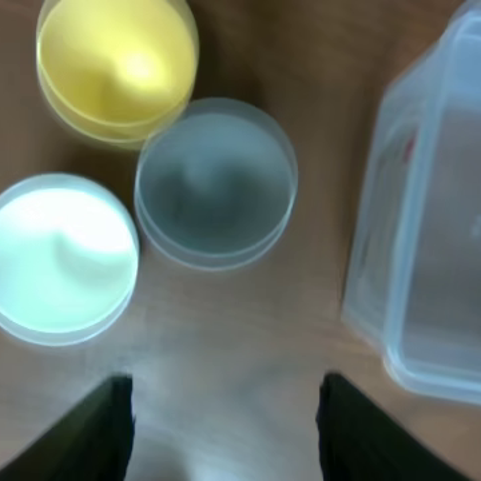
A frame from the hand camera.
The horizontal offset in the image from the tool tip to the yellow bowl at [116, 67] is 6 cm to the left.
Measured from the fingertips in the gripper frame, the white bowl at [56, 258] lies 10 cm to the left, 6 cm down and 17 cm forward.
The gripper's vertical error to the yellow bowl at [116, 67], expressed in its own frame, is 5 cm up.
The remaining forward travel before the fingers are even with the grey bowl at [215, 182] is 20 cm.
